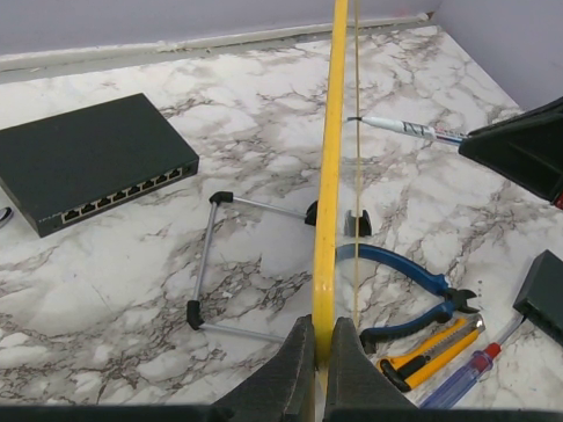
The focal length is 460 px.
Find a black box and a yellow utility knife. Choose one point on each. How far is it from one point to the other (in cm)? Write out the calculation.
Black box: pixel (67, 167), depth ≈ 39.9 cm
Yellow utility knife: pixel (407, 370), depth ≈ 42.1 cm
Gap in the image plane ≈ 35.5 cm
Depth gap = 42.1 − 39.9 = 2.2 cm
Straight-line distance = √(gap in the image plane² + depth gap²) = √(35.5² + 2.2²) = 35.6 cm
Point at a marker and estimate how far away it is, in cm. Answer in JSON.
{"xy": [448, 137], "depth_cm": 36.5}
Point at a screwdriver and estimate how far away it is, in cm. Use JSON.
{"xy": [458, 384], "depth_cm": 44.2}
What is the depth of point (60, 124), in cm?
41.9
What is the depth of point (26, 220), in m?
0.384
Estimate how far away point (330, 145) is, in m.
0.157
